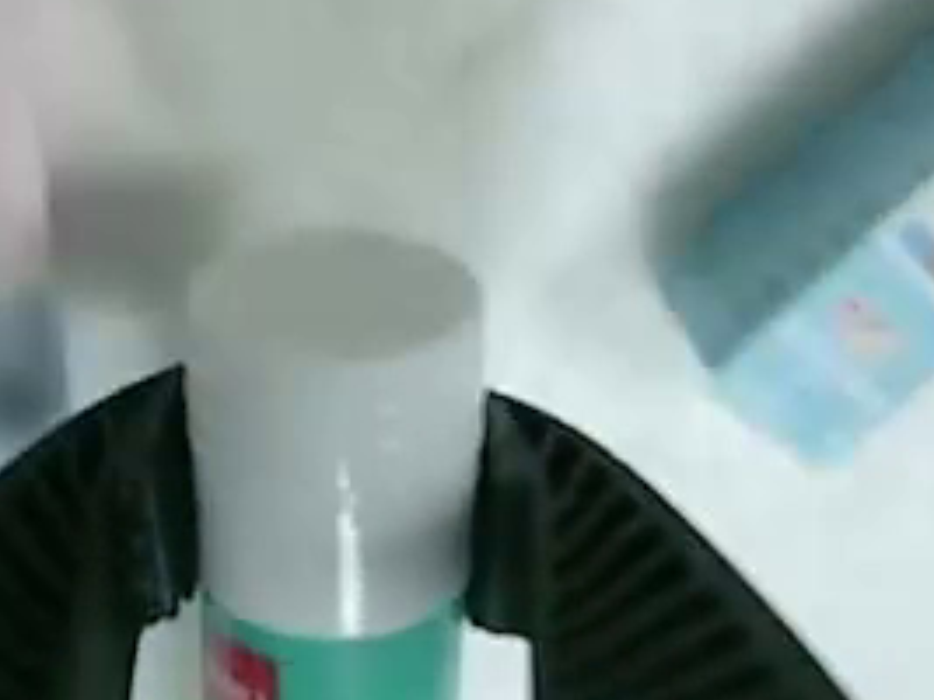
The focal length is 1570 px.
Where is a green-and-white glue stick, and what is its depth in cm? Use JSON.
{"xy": [337, 341], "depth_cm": 11.6}
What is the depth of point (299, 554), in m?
0.121
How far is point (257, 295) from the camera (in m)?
0.119
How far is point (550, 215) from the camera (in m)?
0.149
